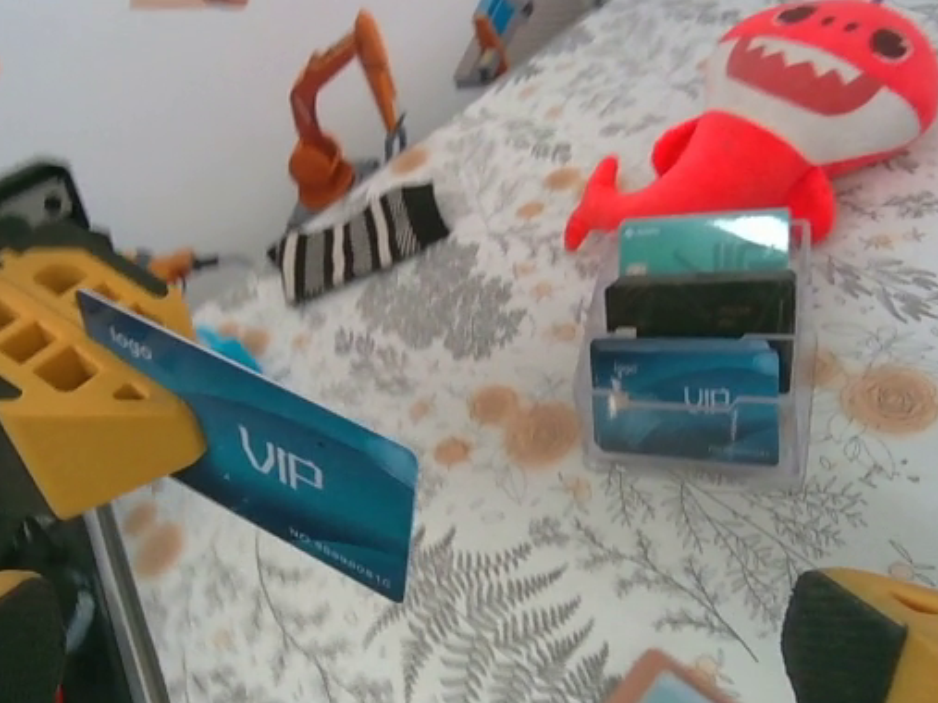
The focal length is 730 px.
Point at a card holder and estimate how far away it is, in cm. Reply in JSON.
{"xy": [720, 398], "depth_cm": 34.6}
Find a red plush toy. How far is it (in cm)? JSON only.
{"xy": [822, 86], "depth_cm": 40.1}
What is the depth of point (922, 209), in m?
0.41
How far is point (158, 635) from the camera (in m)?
0.44
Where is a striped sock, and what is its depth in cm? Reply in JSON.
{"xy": [404, 222], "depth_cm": 60.1}
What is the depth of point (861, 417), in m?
0.35
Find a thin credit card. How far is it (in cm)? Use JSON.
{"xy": [748, 241], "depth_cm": 36.7}
